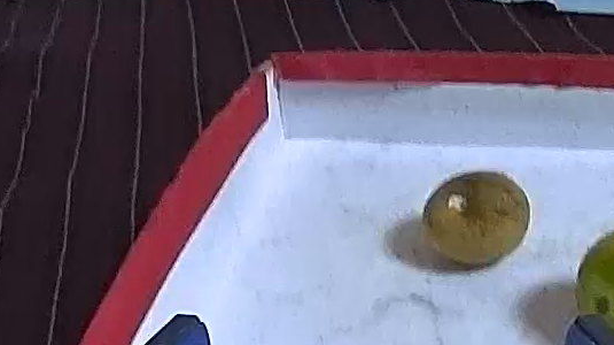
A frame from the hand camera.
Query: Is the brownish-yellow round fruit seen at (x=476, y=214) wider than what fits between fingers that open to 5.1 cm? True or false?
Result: false
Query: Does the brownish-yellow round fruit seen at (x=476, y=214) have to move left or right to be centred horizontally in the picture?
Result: left
